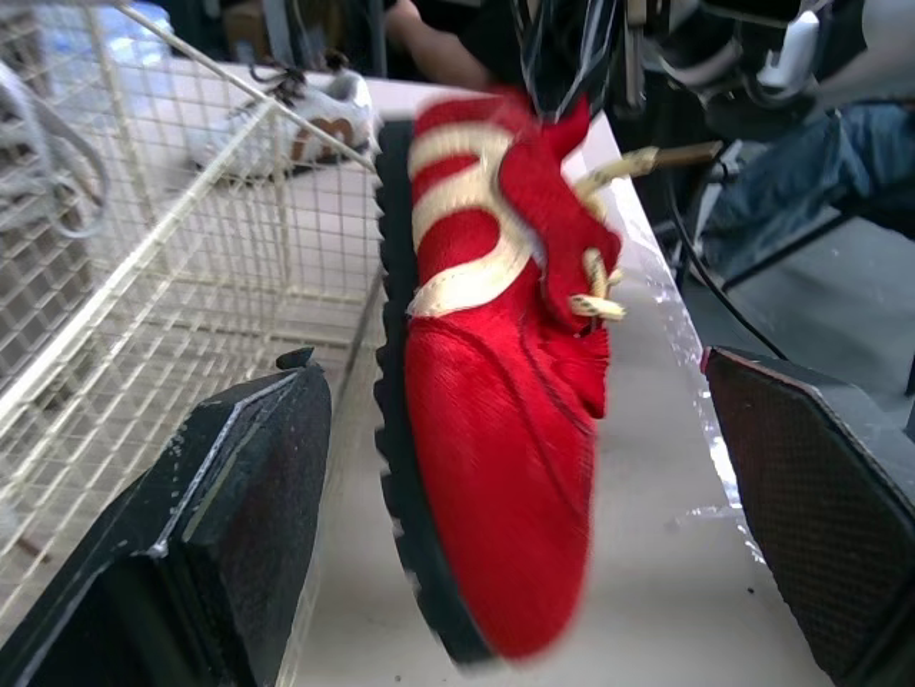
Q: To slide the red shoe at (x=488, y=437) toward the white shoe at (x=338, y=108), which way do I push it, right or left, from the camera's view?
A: left
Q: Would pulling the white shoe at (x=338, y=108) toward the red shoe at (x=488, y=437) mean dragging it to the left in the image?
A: no
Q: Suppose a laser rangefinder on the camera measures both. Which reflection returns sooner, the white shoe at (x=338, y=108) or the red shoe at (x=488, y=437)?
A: the red shoe
